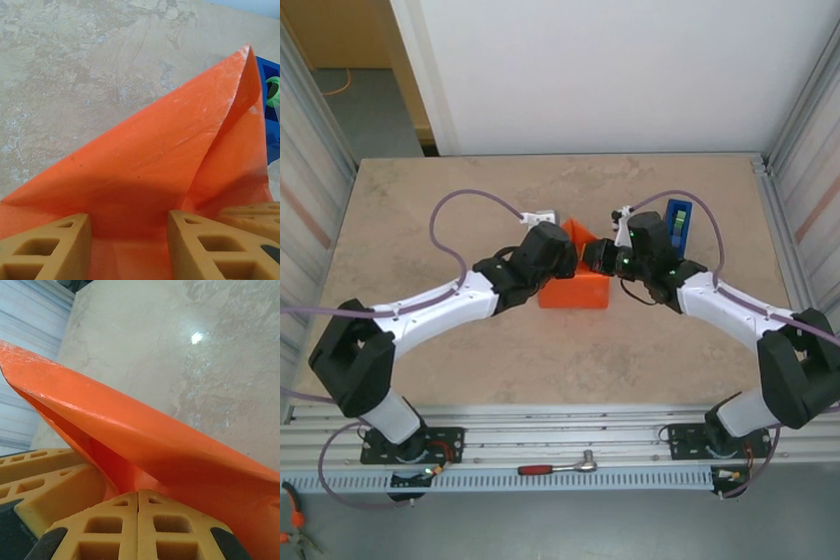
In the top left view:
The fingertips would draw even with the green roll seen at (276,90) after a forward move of 246 millimetres.
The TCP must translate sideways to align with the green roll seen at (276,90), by 210 millimetres to the right.
